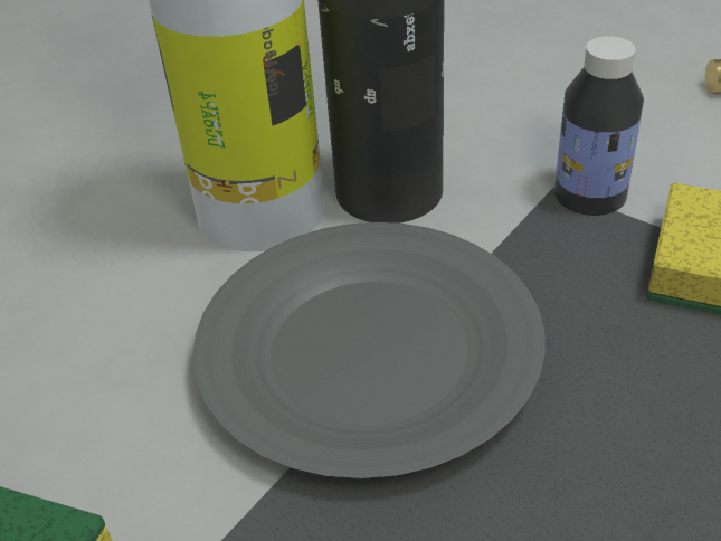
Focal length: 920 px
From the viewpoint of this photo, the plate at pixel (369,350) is 530 mm away.
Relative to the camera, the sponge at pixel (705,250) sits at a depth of 537 mm.
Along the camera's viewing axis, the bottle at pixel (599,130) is 571 mm out.
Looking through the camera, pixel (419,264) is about 574 mm away.
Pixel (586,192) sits 605 mm from the camera.
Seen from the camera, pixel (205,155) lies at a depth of 565 mm.
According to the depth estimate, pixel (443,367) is 517 mm from the camera.
